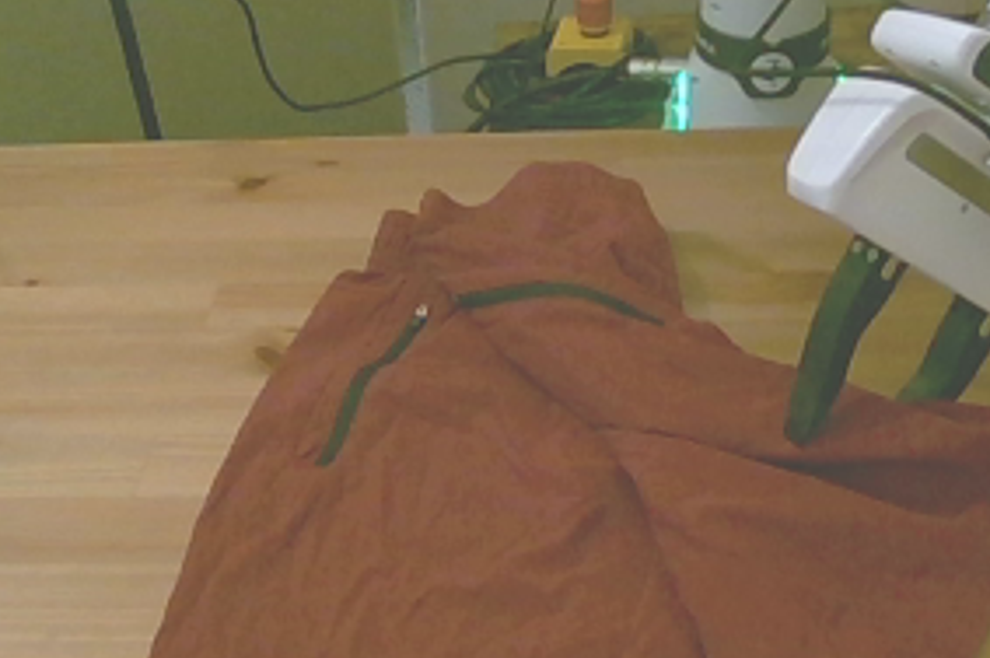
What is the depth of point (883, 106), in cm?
59.9
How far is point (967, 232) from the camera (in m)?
0.642
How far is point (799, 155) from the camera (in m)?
0.625
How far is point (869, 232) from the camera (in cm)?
62.1
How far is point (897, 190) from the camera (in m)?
0.617
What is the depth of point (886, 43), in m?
0.629
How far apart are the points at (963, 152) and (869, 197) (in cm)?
5.6
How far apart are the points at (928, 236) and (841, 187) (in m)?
0.060
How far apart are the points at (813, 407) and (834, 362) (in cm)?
2.4
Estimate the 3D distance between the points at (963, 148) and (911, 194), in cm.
3.3
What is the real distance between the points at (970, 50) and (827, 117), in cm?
6.9
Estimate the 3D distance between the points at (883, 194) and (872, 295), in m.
0.053
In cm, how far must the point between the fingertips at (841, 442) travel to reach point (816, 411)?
3.7
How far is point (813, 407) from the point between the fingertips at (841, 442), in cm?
4.0
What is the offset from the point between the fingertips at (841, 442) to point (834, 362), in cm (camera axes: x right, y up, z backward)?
-1.0, 4.3, 3.2
